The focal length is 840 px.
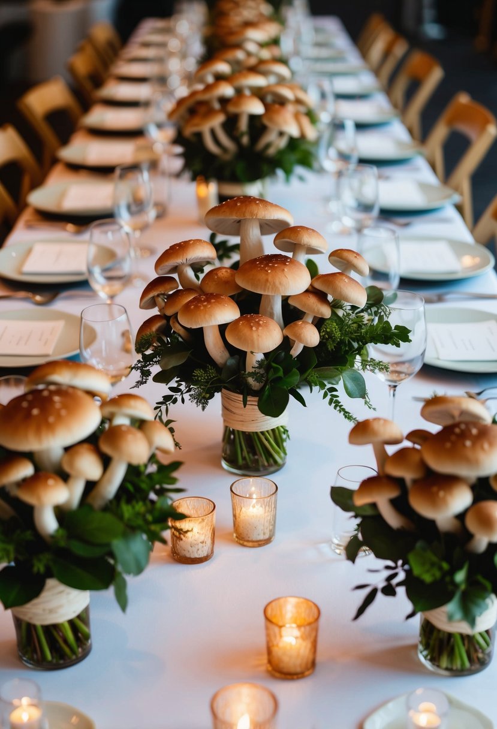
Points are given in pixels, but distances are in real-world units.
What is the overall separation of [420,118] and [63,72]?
3.81 metres

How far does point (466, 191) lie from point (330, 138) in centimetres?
95

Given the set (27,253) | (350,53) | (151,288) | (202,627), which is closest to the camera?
(202,627)

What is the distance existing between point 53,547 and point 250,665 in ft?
0.91

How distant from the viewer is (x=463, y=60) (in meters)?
10.6

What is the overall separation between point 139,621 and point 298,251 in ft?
1.97

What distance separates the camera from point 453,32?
471 inches

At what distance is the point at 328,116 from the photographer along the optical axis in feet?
9.29

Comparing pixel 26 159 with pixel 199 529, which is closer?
pixel 199 529

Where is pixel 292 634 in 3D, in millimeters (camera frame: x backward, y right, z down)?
(-924, 49, 298)

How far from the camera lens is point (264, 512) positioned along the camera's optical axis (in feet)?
3.77

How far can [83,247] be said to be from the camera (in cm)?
220

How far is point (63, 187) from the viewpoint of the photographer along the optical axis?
8.79ft

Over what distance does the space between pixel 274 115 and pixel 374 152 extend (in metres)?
1.03

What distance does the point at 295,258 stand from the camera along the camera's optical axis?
51.6 inches

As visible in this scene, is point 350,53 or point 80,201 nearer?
point 80,201

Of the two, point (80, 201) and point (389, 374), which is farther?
point (80, 201)

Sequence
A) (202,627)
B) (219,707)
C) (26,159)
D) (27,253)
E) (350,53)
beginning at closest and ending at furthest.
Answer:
(219,707) < (202,627) < (27,253) < (26,159) < (350,53)

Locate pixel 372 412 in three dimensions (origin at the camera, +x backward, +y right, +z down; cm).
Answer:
(-150, 22, 9)

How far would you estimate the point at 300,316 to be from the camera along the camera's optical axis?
1307mm

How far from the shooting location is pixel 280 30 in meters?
4.11

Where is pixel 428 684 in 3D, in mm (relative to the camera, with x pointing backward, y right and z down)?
(-939, 201, 358)

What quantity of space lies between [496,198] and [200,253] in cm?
163
